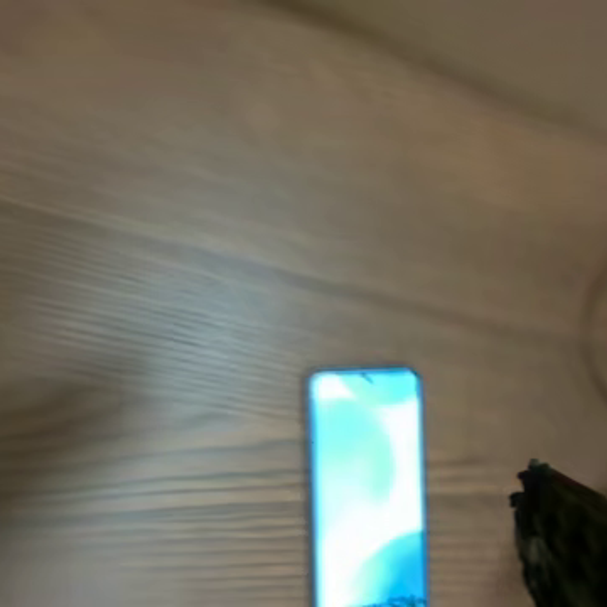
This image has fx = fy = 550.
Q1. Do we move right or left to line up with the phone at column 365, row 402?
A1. Right

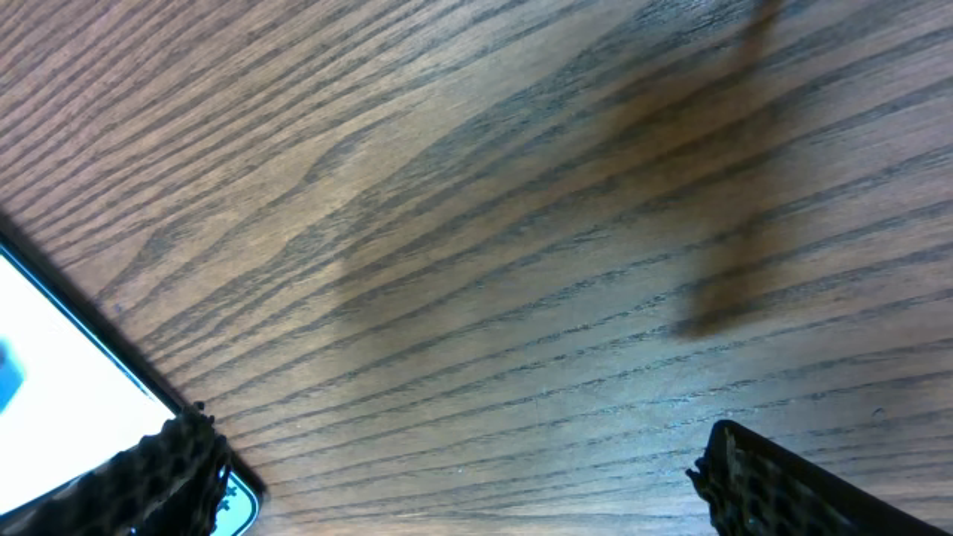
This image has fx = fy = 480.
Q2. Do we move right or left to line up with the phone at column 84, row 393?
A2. Left

